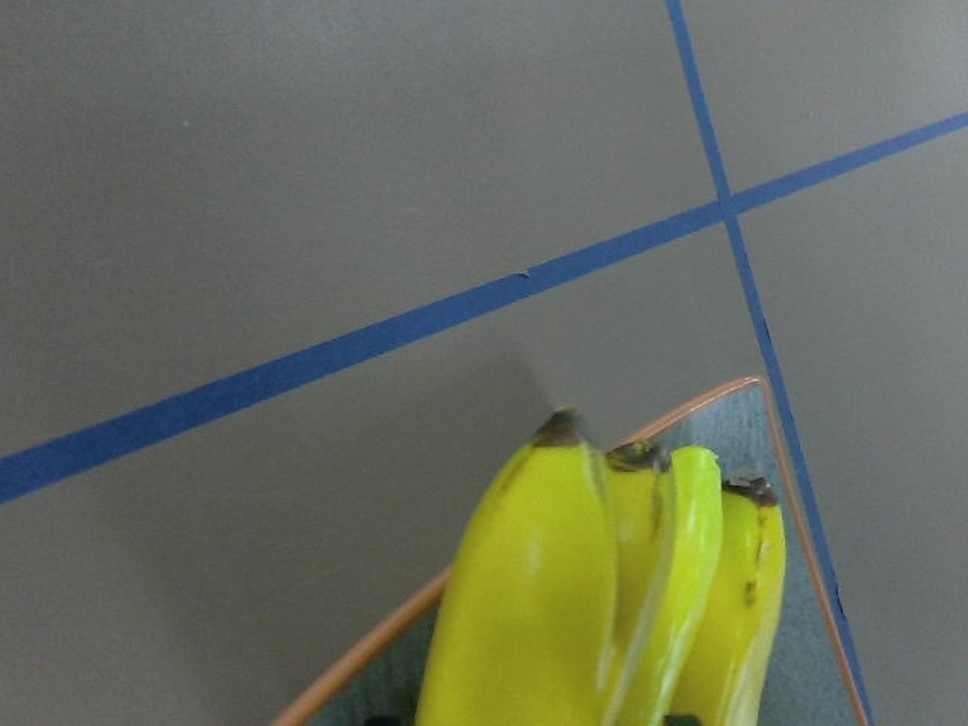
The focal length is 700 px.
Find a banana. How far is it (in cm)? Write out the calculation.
Location: (519, 654)
Opposite edges: (453, 562), (615, 583)
Apparent size = sqrt((615 - 453)^2 + (583 - 562)^2) = 163 px
True size ≈ 3.2 cm
Distance from the camera = focal length * true size / apparent size = 700 * 3.2 / 163 = 13.7 cm
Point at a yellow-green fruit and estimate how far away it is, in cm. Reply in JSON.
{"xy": [698, 521], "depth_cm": 18.1}
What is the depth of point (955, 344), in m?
0.478
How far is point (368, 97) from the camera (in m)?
0.233
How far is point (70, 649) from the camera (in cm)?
17.5
